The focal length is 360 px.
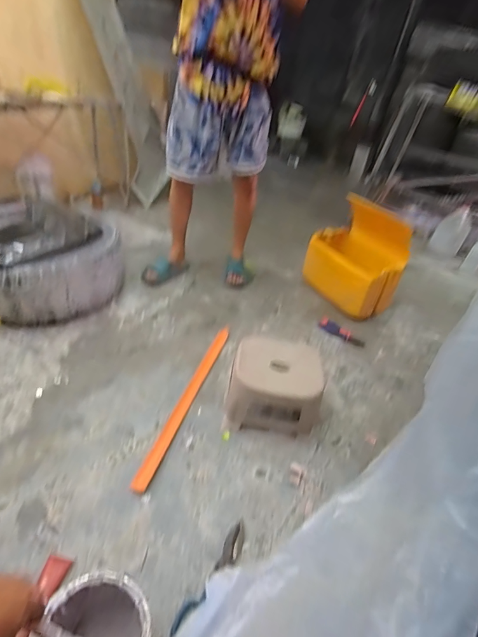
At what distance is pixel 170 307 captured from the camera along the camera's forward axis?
1.480 metres

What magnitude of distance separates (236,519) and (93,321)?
0.875m

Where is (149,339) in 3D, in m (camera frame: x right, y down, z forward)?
(-0.329, 0.079, 1.322)

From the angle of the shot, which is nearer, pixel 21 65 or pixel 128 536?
pixel 128 536

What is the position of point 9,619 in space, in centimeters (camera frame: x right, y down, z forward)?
(-24.2, 31.8, 37.8)

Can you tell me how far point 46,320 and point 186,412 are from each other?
0.624 m

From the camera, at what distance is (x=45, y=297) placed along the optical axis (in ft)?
3.949

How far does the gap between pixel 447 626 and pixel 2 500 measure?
902 millimetres

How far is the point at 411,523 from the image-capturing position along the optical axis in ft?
2.254

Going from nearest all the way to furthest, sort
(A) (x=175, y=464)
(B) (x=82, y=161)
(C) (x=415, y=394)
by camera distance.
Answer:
(A) (x=175, y=464), (C) (x=415, y=394), (B) (x=82, y=161)

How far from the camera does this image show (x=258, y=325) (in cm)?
145.1

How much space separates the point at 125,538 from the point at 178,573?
0.138 metres

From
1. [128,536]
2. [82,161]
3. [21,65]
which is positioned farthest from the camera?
[82,161]

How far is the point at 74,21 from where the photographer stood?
6.094 feet

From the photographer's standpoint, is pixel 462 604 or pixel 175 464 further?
pixel 175 464

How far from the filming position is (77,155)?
2071mm

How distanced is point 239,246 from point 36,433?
110.9cm

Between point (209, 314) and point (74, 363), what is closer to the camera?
point (74, 363)

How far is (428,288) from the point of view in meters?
1.867

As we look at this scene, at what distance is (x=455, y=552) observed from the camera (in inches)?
24.53

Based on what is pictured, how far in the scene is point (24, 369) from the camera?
1.133 metres

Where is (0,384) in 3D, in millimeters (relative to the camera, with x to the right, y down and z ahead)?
(-714, 197, 1072)

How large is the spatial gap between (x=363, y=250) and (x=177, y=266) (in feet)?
2.671
